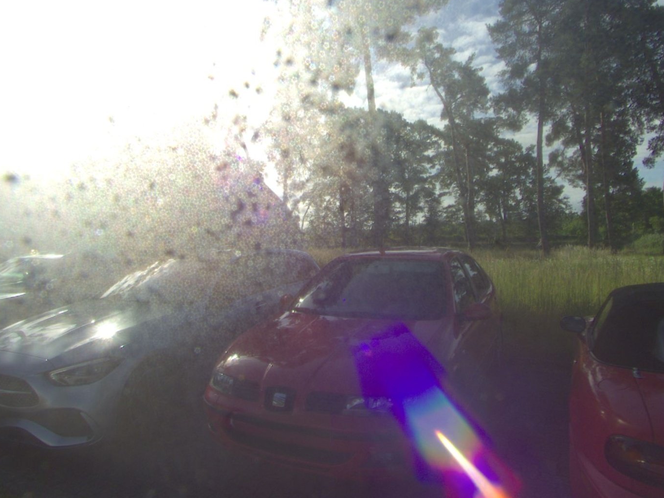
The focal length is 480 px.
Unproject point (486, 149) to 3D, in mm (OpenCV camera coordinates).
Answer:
(16944, -10604, 53882)

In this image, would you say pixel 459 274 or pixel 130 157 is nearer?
pixel 459 274

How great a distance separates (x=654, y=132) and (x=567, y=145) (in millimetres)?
11169

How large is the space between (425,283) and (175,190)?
7847 mm

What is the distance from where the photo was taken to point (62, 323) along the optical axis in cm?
385

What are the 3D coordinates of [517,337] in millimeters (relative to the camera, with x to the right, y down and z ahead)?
(2325, 1072, 6165)

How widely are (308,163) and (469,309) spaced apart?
54726 mm

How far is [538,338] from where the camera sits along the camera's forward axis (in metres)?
5.88

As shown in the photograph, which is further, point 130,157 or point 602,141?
point 602,141

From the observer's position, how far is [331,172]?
52.3 m

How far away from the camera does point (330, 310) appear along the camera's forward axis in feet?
13.3

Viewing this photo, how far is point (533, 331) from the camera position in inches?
256

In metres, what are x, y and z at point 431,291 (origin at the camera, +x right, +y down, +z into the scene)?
(1.05, 0.43, 5.17)

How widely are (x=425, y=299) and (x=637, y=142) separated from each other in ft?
151

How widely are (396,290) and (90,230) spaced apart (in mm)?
66176

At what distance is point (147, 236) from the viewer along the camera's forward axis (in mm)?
25211

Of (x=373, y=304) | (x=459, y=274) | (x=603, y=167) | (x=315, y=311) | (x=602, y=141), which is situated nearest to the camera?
(x=315, y=311)

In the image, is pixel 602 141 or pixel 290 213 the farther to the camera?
pixel 290 213

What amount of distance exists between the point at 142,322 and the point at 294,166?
10462mm

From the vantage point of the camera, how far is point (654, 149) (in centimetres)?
3683

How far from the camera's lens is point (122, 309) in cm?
427

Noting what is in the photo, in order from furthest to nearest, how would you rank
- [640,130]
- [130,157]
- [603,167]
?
[603,167] > [640,130] > [130,157]

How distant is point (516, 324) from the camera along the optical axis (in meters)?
7.15
